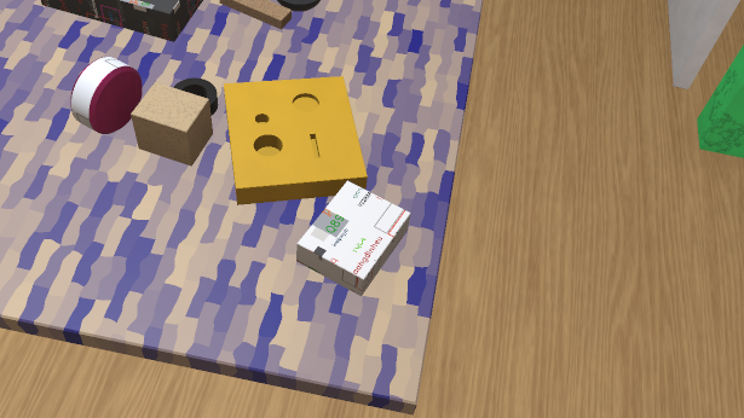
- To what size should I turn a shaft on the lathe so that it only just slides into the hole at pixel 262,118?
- ~17 mm
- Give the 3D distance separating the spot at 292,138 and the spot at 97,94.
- ~218 mm
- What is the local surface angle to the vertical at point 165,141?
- ~0°
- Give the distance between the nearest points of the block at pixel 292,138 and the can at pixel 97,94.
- ~95 mm
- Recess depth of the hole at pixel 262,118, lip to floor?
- ~14 mm
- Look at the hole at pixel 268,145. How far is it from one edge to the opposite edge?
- ~33 mm
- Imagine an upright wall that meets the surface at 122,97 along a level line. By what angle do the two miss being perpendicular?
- ~90°
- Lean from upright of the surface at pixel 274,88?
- ~90°
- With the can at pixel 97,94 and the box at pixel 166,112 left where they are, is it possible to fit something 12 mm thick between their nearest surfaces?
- yes
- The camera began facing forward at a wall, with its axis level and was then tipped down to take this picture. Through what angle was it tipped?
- ~52°
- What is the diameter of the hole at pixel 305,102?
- ~33 mm
